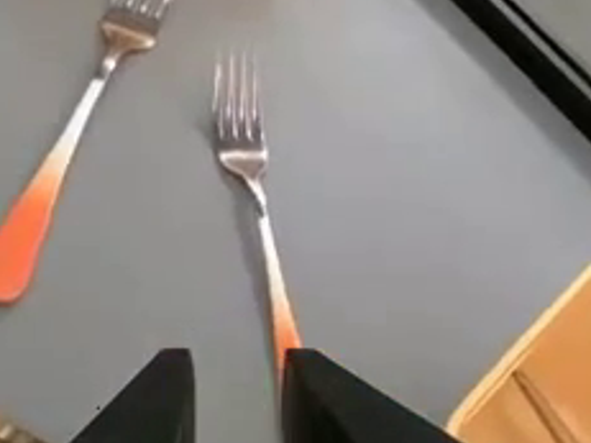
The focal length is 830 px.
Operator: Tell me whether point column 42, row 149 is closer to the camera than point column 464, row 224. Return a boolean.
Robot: true
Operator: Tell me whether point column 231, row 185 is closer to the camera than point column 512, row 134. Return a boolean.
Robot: true
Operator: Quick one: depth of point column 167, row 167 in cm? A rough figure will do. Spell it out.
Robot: thirty-three centimetres
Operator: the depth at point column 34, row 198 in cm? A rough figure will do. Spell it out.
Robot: thirty centimetres
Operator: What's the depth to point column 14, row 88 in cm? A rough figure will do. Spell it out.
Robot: thirty-three centimetres
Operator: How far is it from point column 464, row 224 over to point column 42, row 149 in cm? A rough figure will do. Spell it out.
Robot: eighteen centimetres
